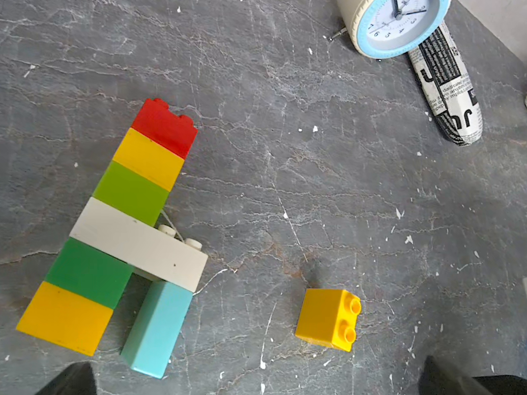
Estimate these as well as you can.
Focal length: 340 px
Is the width of the loose yellow brick at (326, 319) above 0.02m?
Yes.

